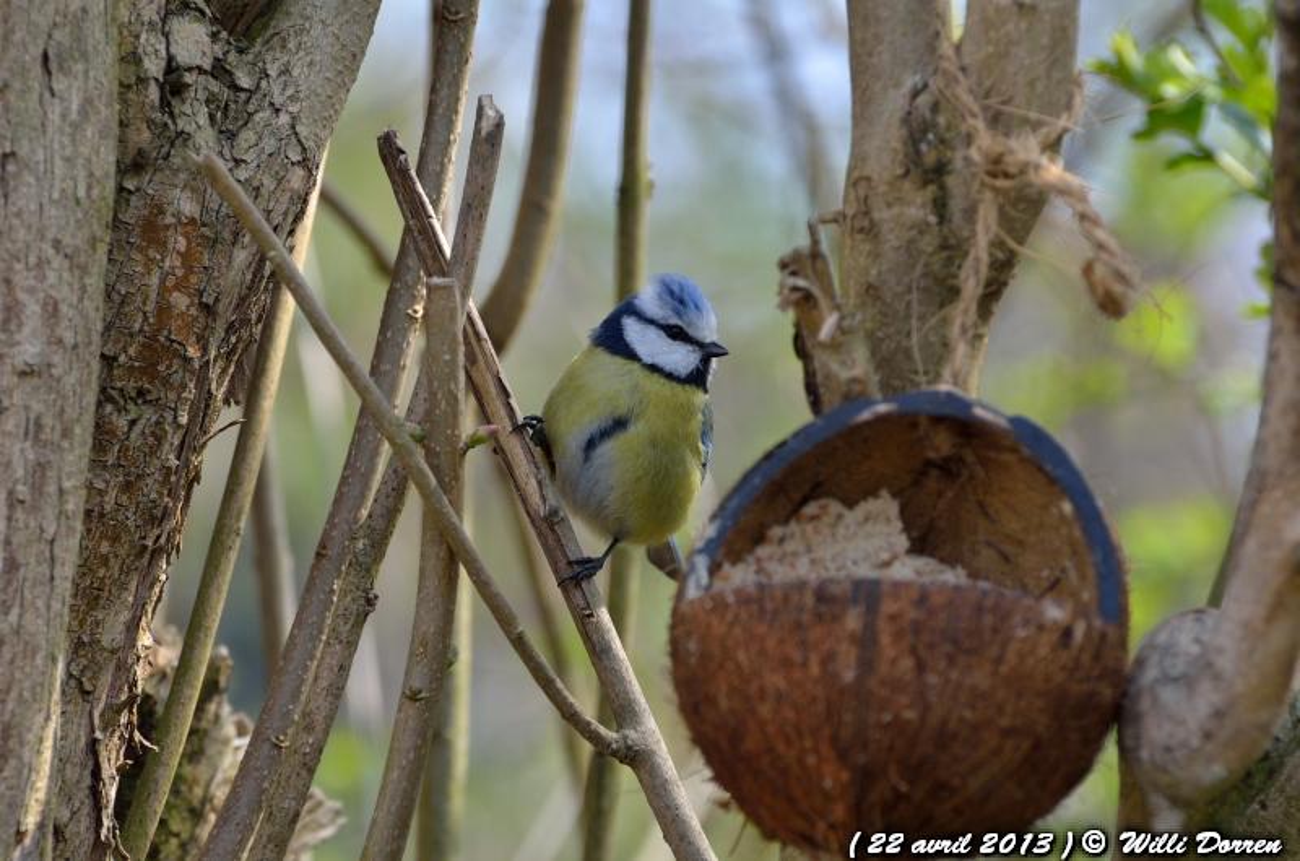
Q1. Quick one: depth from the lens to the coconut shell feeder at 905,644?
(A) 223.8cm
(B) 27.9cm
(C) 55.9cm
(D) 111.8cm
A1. (C)

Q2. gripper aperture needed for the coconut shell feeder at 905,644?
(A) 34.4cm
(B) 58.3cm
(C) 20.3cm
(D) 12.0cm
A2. (D)

